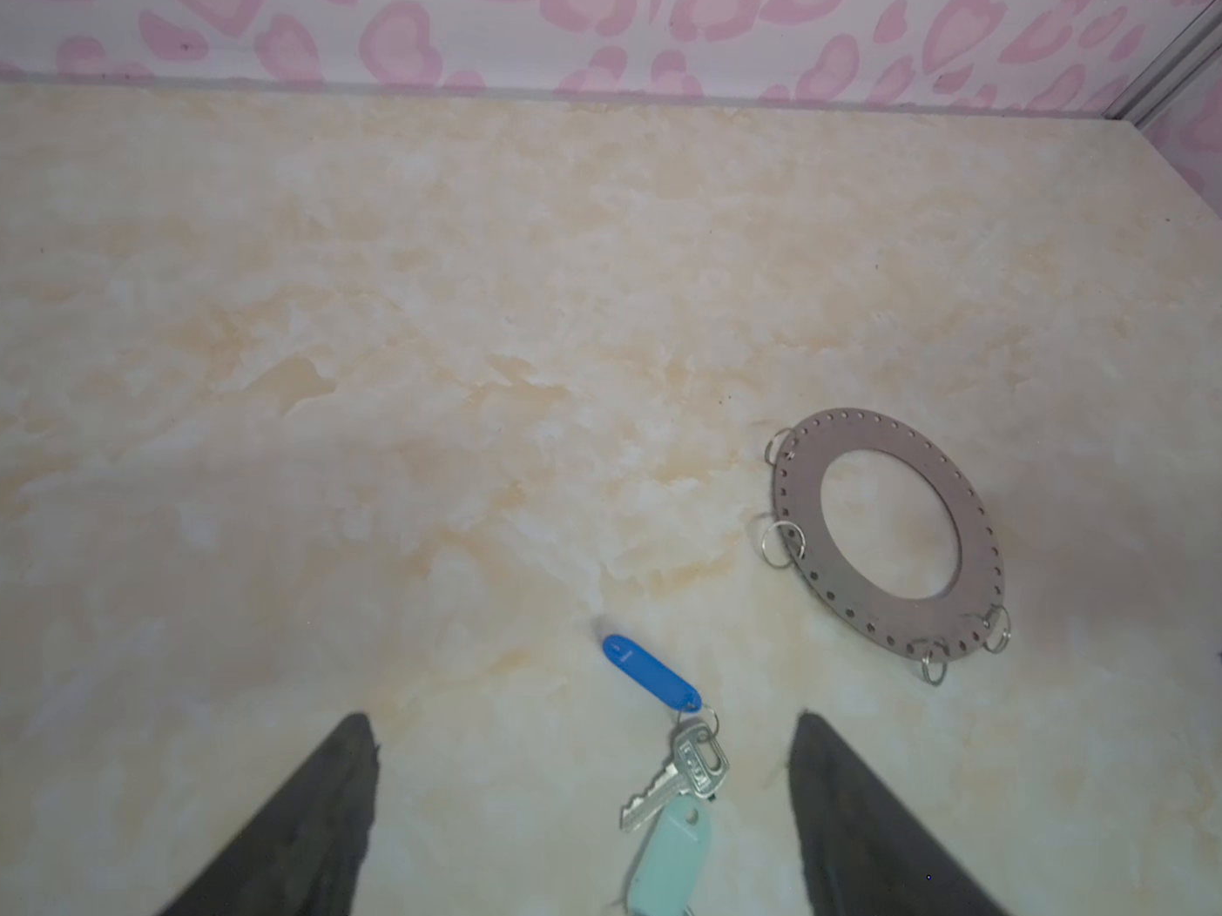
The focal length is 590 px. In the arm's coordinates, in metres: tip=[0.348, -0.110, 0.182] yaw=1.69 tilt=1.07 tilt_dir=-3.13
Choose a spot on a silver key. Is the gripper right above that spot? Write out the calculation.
Silver key: at (690, 774)
Going straight down, the gripper lands at: (498, 793)
Gap right in the picture ≈ 0.081 m
Gap up in the picture ≈ 0.007 m
Picture right, in the arm's axes = (cos(yaw), sin(yaw)) = (cos(1.69), sin(1.69)) = (-0.119, 0.993)
Picture up, in the arm's axes = (-sin(yaw), cos(yaw)) = (-0.993, -0.119)
Move = gap right × picture right + gap up × picture up = 0.081 × (-0.119, 0.993) + 0.007 × (-0.993, -0.119) = (-0.017, 0.080) m
Target = tip + move = (0.348, -0.110) + (-0.017, 0.080) = (0.331, -0.030) m
Length of the move = √((-0.017)² + 0.080²) = 0.082 m
Lined up (within 0.02 m)? 0.082 ≥ 0.02, so no
